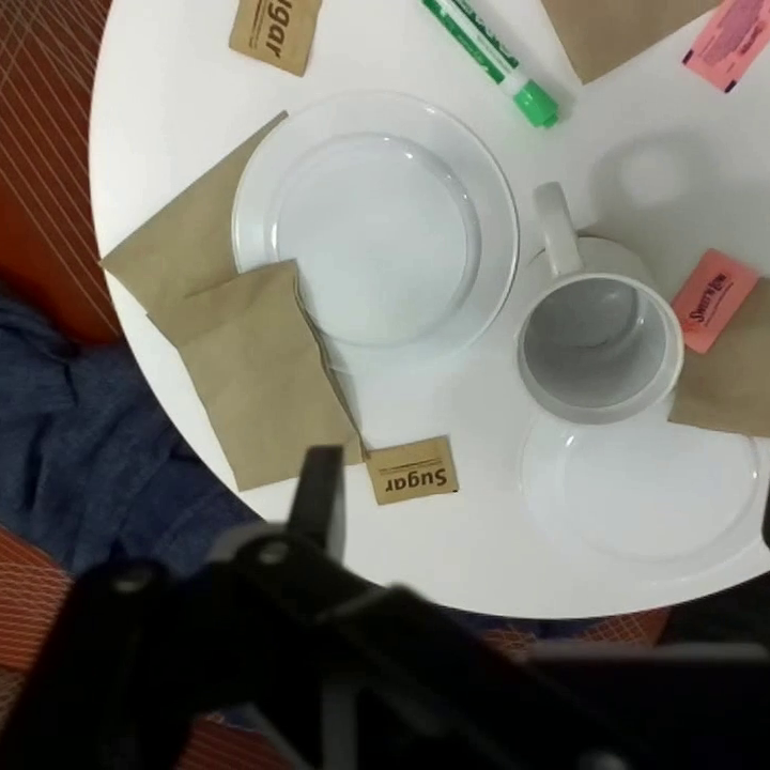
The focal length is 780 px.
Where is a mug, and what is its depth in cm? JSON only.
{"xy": [601, 340], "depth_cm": 50.7}
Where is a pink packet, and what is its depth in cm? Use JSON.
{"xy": [721, 285], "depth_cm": 49.9}
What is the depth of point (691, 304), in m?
0.505
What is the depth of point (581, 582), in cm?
60.5
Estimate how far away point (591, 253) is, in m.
0.451
